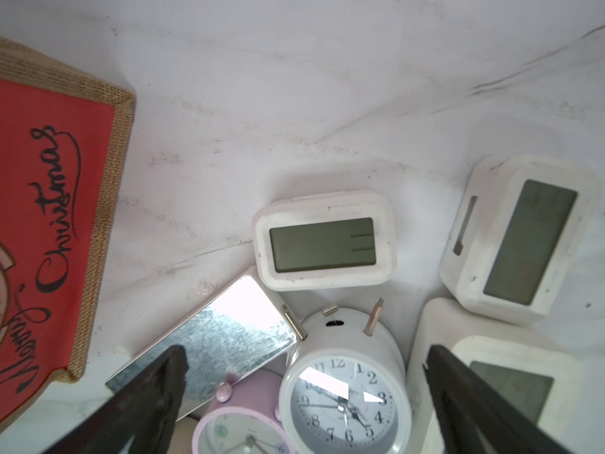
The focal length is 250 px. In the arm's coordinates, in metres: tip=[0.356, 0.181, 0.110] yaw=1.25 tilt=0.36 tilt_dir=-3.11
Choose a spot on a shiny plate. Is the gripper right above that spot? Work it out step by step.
Shiny plate: pixel (217, 334)
Spot straight below the gripper: (320, 287)
Error right in the image: about -0.076 m
Error up in the image: about -0.041 m
Image right, in the arm's axes = (cos(yaw), sin(yaw)) = (cos(1.25), sin(1.25)) = (0.315, 0.949)
Image up, in the arm's axes = (-sin(yaw), cos(yaw)) = (-0.949, 0.315)
Move = error right * image right + error up * image up = -0.076 * (0.315, 0.949) + (-0.041) * (-0.949, 0.315) = (0.015, -0.085) m
Goal = tip + move = (0.356, 0.181) + (0.015, -0.085) = (0.371, 0.096) m
Length of the move = sqrt(0.015^2 + (-0.085)^2) = 0.086 m
Lined up (within 0.02 m)? 0.086 >= 0.02, so no
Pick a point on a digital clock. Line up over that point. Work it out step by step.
Digital clock: pixel (323, 239)
Spot straight below the gripper: (320, 287)
Error right in the image: about 0.001 m
Error up in the image: about 0.029 m
Image right, in the arm's axes = (cos(yaw), sin(yaw)) = (cos(1.25), sin(1.25)) = (0.315, 0.949)
Image up, in the arm's axes = (-sin(yaw), cos(yaw)) = (-0.949, 0.315)
Move = error right * image right + error up * image up = 0.001 * (0.315, 0.949) + 0.029 * (-0.949, 0.315) = (-0.027, 0.010) m
Goal = tip + move = (0.356, 0.181) + (-0.027, 0.010) = (0.329, 0.191) m
Length of the move = sqrt((-0.027)^2 + 0.010^2) = 0.029 m
Lined up to begin with (within 0.02 m)? 0.029 >= 0.02, so no
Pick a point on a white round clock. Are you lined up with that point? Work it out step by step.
White round clock: pixel (343, 393)
Spot straight below the gripper: (320, 287)
Error right in the image: about 0.016 m
Error up in the image: about -0.065 m
Image right, in the arm's axes = (cos(yaw), sin(yaw)) = (cos(1.25), sin(1.25)) = (0.315, 0.949)
Image up, in the arm's axes = (-sin(yaw), cos(yaw)) = (-0.949, 0.315)
Move = error right * image right + error up * image up = 0.016 * (0.315, 0.949) + (-0.065) * (-0.949, 0.315) = (0.067, -0.005) m
Goal = tip + move = (0.356, 0.181) + (0.067, -0.005) = (0.423, 0.176) m
Length of the move = sqrt(0.067^2 + (-0.005)^2) = 0.067 m
Lined up (within 0.02 m)? 0.067 >= 0.02, so no
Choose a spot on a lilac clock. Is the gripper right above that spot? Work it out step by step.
Lilac clock: pixel (241, 429)
Spot straight below the gripper: (320, 287)
Error right in the image: about -0.061 m
Error up in the image: about -0.116 m
Image right, in the arm's axes = (cos(yaw), sin(yaw)) = (cos(1.25), sin(1.25)) = (0.315, 0.949)
Image up, in the arm's axes = (-sin(yaw), cos(yaw)) = (-0.949, 0.315)
Move = error right * image right + error up * image up = -0.061 * (0.315, 0.949) + (-0.116) * (-0.949, 0.315) = (0.091, -0.094) m
Goal = tip + move = (0.356, 0.181) + (0.091, -0.094) = (0.447, 0.087) m
Length of the move = sqrt(0.091^2 + (-0.094)^2) = 0.131 m
Lined up (within 0.02 m)? 0.131 >= 0.02, so no
